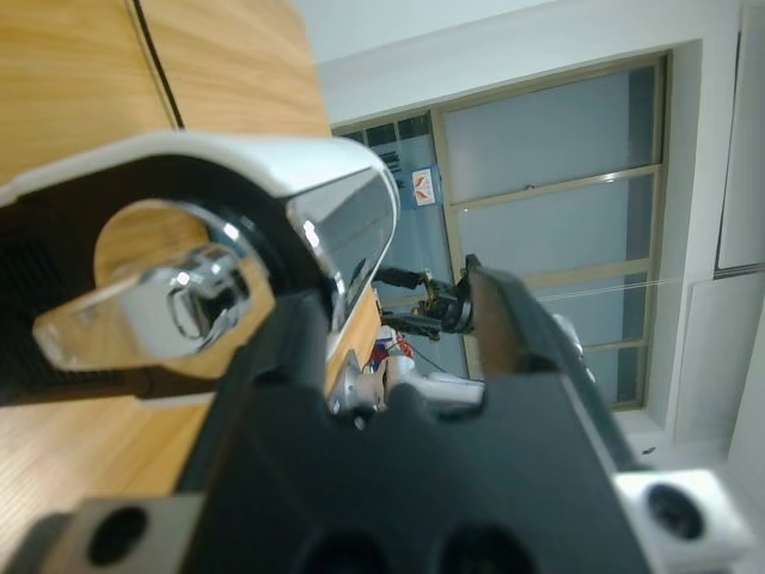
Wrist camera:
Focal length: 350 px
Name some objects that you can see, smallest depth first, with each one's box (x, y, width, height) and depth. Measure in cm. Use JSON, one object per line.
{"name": "white coffee machine", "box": [0, 132, 399, 272], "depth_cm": 10.8}
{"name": "window", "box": [347, 56, 319, 352], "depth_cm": 198.5}

